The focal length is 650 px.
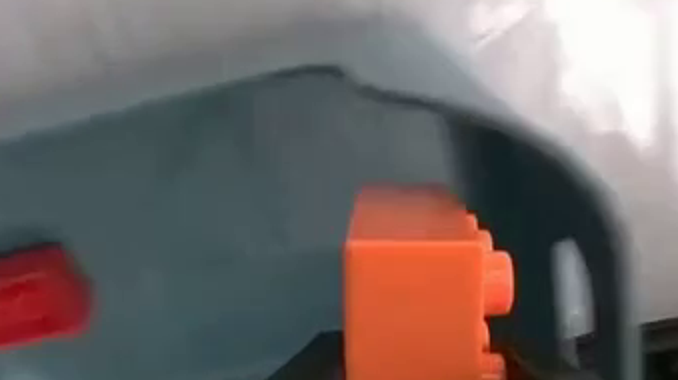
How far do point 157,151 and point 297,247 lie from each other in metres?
0.067

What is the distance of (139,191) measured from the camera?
262 millimetres

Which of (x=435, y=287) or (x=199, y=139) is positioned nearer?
(x=435, y=287)

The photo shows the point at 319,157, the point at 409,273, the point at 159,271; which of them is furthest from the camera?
the point at 159,271

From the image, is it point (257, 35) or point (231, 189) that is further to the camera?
point (231, 189)

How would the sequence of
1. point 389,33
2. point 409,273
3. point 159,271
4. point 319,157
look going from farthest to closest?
point 159,271, point 319,157, point 389,33, point 409,273

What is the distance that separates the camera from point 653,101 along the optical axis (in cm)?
24.5

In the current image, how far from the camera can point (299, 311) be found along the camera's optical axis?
0.943ft

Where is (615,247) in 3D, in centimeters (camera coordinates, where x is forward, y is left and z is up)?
(13.5, -5.8, -1.2)

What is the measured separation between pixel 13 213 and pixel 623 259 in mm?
232

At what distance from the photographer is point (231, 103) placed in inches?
9.61

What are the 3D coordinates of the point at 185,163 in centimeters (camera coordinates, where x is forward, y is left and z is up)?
(25.6, 5.9, 1.0)

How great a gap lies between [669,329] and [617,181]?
83 mm

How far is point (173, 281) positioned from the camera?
0.922ft

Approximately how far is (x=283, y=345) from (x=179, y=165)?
0.097m

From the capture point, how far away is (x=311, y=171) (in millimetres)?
256

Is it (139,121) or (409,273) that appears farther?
(139,121)

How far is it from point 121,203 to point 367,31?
119 millimetres

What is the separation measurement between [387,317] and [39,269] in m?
0.210

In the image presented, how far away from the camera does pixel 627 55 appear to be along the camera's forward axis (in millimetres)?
237

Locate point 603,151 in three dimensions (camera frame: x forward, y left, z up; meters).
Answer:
(0.255, -0.104, 0.015)

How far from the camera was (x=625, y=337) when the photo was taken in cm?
14.9

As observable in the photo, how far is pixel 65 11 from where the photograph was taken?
0.235 metres
